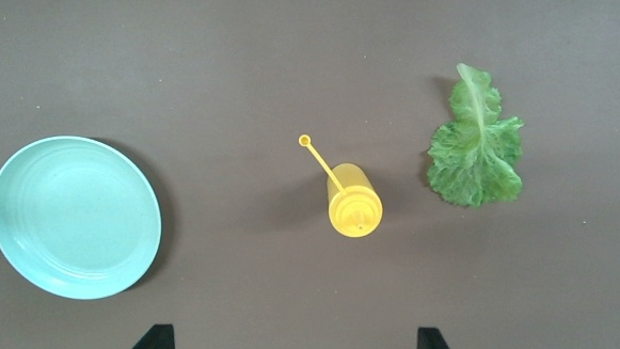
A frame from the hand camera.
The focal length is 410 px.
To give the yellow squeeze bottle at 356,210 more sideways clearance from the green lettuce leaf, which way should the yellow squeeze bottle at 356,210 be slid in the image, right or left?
left
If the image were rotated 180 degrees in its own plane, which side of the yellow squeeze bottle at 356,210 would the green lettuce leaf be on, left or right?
left
